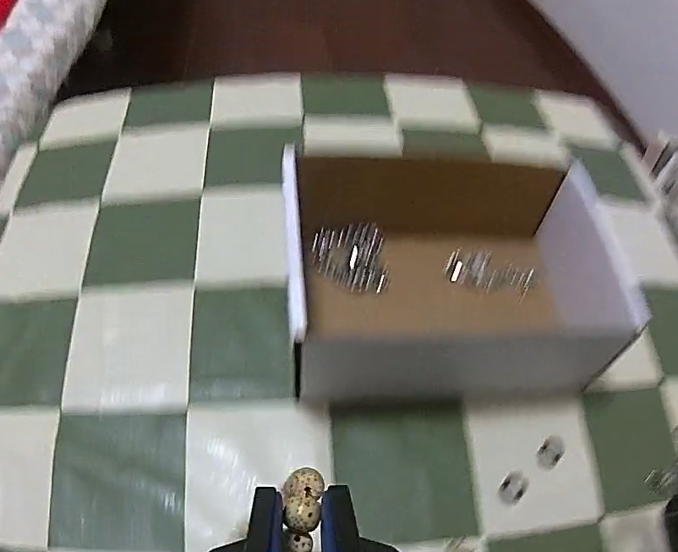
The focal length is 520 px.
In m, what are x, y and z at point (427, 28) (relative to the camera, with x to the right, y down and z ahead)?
(0.273, -0.755, 1.432)

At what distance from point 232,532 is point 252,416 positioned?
0.062m

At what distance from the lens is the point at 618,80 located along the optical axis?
1.165m

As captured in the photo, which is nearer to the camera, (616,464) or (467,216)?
(616,464)

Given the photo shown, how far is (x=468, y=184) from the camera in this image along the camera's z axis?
306mm

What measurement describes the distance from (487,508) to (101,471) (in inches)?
7.88

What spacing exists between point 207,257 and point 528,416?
8.36 inches

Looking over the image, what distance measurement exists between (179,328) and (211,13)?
4.694 ft

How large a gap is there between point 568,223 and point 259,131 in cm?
23.4

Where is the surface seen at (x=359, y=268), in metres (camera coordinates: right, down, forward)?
(0.012, -0.004, 0.313)

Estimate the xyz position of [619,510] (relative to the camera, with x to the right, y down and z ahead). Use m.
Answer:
(0.162, 0.123, 0.240)

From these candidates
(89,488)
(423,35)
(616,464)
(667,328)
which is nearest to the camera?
(89,488)

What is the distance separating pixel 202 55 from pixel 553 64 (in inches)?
39.91

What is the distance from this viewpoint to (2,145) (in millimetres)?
408

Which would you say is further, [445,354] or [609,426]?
[609,426]

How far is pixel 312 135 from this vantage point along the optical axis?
1.287ft

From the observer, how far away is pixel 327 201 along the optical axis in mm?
307

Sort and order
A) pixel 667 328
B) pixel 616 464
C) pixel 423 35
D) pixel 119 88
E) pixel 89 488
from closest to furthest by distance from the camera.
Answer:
pixel 89 488, pixel 616 464, pixel 667 328, pixel 119 88, pixel 423 35

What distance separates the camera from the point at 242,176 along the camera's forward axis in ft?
1.181

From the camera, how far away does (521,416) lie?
269 mm

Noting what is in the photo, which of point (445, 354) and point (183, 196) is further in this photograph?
point (183, 196)

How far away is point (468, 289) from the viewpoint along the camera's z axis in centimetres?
31.5

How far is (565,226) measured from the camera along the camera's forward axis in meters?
0.304
